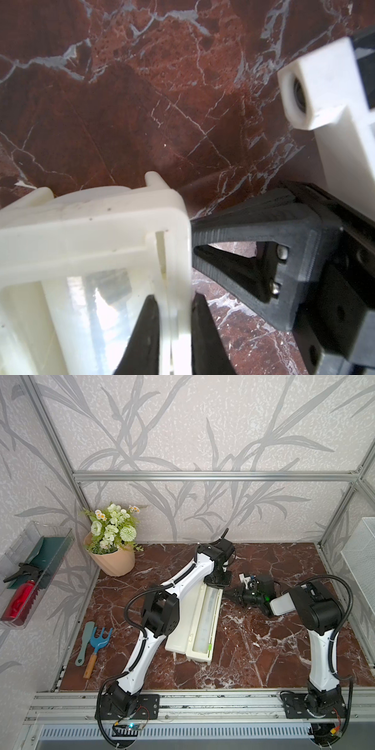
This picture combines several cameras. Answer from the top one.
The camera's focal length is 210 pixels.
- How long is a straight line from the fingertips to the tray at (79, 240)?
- ~5.1 centimeters.
